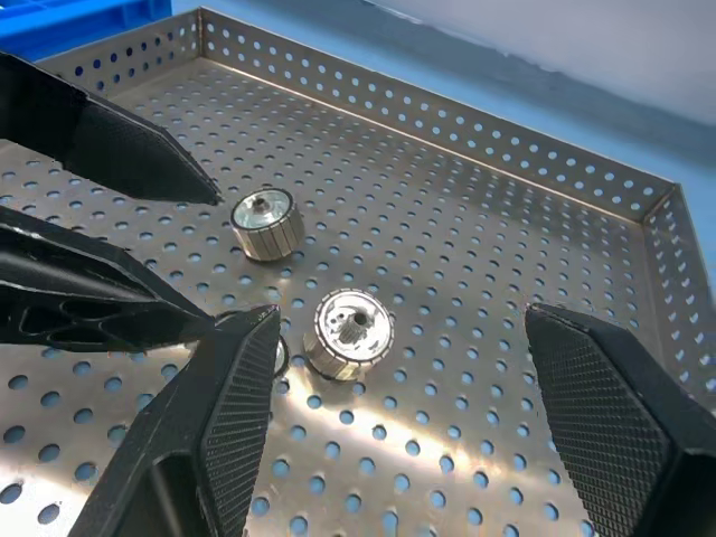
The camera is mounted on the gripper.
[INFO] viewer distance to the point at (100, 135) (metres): 0.15
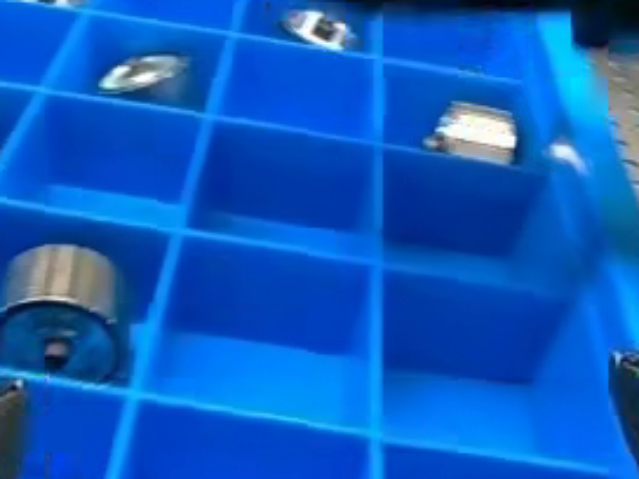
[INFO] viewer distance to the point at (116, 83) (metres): 0.30
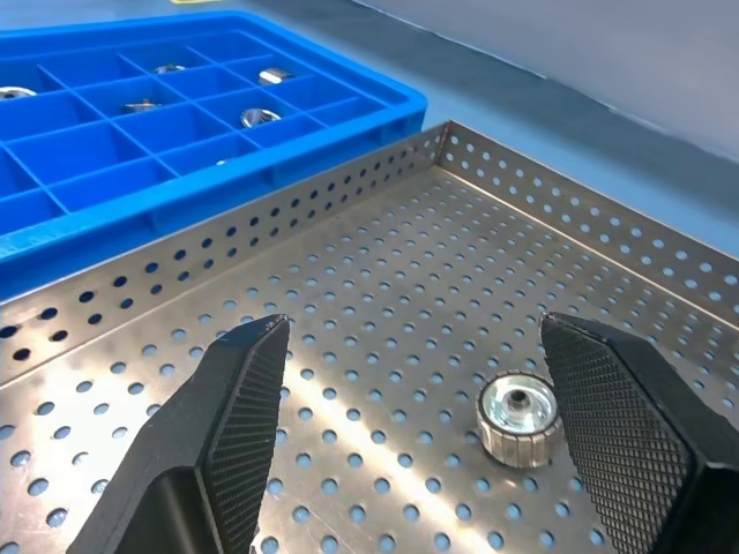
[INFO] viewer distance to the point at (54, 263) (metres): 0.21
